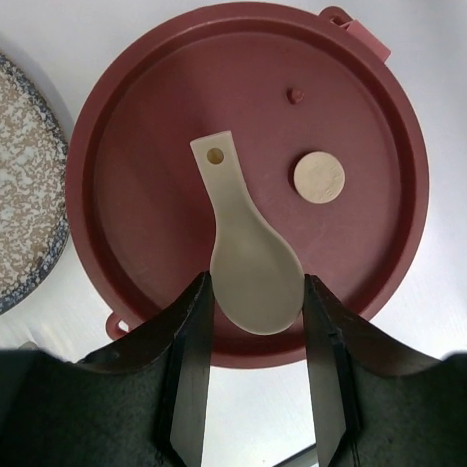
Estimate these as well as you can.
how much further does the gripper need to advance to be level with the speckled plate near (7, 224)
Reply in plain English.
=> The speckled plate lies ahead of the gripper tips, along the gripper axis, by 14.8 centimeters.
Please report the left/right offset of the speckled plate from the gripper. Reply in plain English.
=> The lateral shift required before the jaws line up with the speckled plate is 23.5 centimeters left.
